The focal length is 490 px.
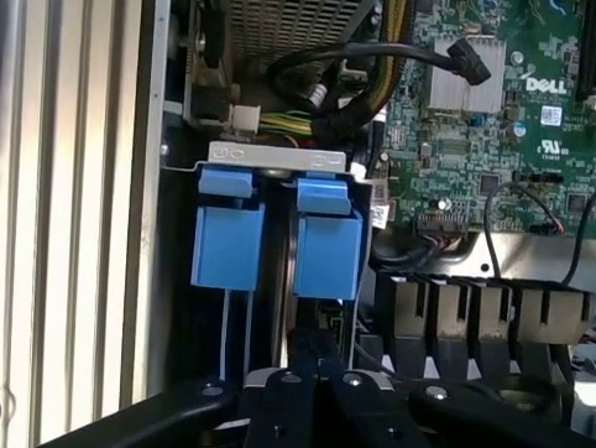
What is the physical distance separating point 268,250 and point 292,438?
9.3 cm

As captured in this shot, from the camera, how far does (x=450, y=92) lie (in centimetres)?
29.0

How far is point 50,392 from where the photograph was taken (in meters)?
0.31

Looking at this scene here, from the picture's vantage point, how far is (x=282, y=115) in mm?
222

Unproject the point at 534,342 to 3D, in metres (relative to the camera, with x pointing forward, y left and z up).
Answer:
(0.239, -0.113, -0.057)

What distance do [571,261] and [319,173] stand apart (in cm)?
24.2

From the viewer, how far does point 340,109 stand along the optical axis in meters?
0.23

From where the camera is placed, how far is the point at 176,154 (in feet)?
0.52

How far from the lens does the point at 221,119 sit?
17.7 cm

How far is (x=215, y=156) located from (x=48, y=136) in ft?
0.65

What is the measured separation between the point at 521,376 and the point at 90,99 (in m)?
0.28

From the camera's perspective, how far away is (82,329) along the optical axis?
0.31 metres

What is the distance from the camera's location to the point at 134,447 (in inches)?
3.40

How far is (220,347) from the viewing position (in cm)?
19.0

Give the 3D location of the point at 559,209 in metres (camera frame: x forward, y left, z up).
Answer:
(0.316, -0.166, 0.009)

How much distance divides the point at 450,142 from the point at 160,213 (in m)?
0.21

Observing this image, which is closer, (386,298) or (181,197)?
(181,197)

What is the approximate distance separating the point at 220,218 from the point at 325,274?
0.128 ft

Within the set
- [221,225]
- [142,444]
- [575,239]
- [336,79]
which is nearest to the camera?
[142,444]

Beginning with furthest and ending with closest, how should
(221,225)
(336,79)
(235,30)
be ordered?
(336,79) → (235,30) → (221,225)

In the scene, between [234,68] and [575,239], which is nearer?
[234,68]

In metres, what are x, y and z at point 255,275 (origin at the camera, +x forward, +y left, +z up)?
(0.160, 0.014, -0.017)

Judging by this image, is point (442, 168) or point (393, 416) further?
point (442, 168)
